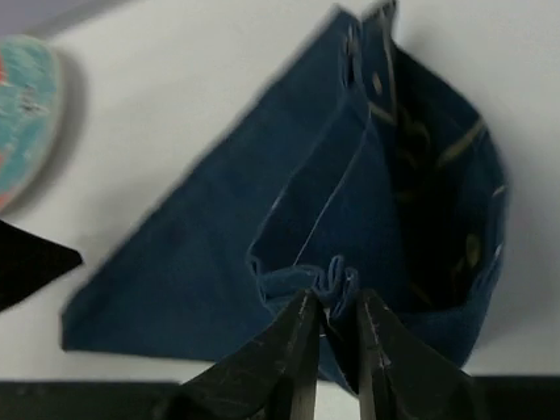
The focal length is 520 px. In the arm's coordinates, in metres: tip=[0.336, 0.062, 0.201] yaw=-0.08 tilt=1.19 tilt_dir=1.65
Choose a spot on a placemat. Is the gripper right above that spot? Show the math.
Placemat: pixel (224, 269)
Spot straight below the gripper: (335, 298)
Offset right in the image ≈ -0.168 m
Offset up in the image ≈ 0.063 m
Image right, in the arm's axes = (cos(yaw), sin(yaw)) = (cos(-0.08), sin(-0.08)) = (0.997, -0.080)
Image up, in the arm's axes = (-sin(yaw), cos(yaw)) = (0.080, 0.997)
Move = offset right × image right + offset up × image up = -0.168 × (0.997, -0.080) + 0.063 × (0.080, 0.997) = (-0.162, 0.076) m
New position = tip + move = (0.336, 0.062) + (-0.162, 0.076) = (0.174, 0.138) m
Length of the move = √((-0.162)² + 0.076²) = 0.179 m
Lined up (within 0.02 m)? 0.179 ≥ 0.02, so no
